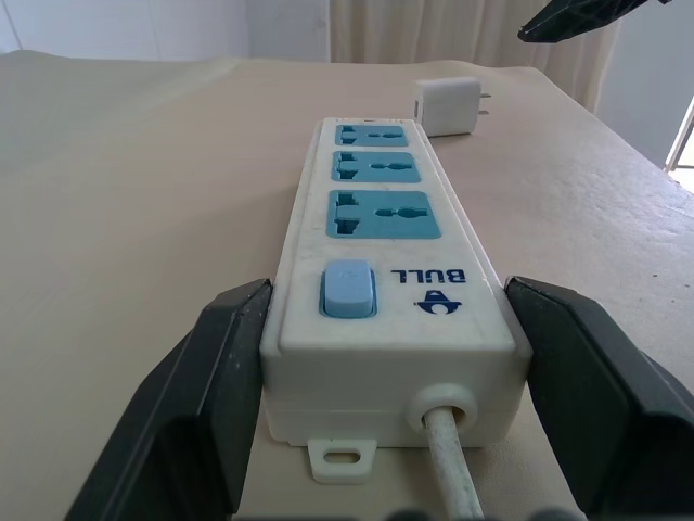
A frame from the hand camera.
[request] Verify: width of the white charger near column 450, row 106 > 2 centimetres? Yes or no?
[reply] yes
